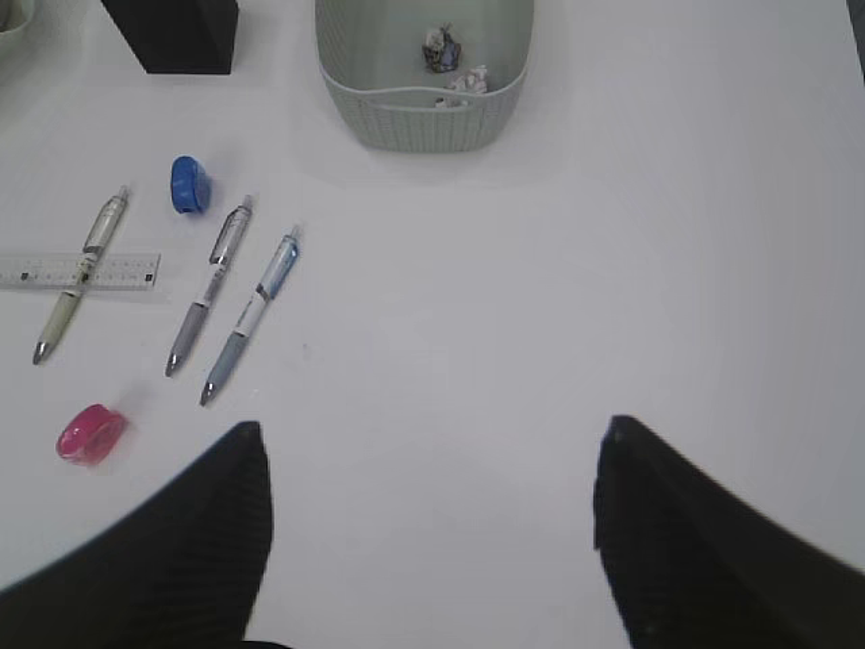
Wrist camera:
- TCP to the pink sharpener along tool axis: 27.1 centimeters.
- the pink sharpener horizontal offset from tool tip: Left: 21.6 centimeters.
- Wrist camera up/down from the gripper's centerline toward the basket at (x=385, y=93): Up.
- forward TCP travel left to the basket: 36.5 centimeters.
